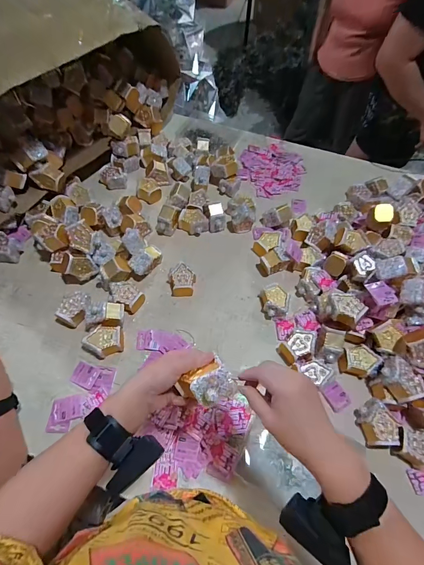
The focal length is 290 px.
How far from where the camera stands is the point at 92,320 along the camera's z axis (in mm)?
654

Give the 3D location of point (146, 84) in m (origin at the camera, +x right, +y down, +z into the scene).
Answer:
(-0.217, -0.652, 0.960)

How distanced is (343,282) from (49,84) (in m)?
0.939

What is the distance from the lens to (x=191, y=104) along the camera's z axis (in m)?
1.913

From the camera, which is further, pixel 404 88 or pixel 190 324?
pixel 404 88

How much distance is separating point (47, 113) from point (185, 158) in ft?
1.330

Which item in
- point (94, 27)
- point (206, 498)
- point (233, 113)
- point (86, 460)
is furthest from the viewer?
point (233, 113)

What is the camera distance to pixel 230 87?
7.175 feet

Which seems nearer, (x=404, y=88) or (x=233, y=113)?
(x=404, y=88)

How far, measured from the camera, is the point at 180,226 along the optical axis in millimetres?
854

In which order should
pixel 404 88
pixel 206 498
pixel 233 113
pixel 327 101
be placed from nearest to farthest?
pixel 206 498
pixel 404 88
pixel 327 101
pixel 233 113

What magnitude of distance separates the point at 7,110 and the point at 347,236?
36.77 inches

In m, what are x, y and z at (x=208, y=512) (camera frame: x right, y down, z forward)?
(-0.004, 0.280, 0.353)

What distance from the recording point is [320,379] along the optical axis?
617 mm

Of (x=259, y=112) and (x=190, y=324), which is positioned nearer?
(x=190, y=324)

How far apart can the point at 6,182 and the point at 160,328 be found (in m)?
0.559

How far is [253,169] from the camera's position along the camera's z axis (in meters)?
1.013

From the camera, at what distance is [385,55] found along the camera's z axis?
915 millimetres

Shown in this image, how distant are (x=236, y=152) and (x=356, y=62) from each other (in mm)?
762

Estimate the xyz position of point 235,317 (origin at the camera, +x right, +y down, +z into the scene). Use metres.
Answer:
(0.058, 0.087, 0.717)

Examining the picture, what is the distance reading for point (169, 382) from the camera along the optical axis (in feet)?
1.298

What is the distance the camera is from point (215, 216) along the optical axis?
83.8 centimetres

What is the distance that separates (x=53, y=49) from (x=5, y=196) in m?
0.363
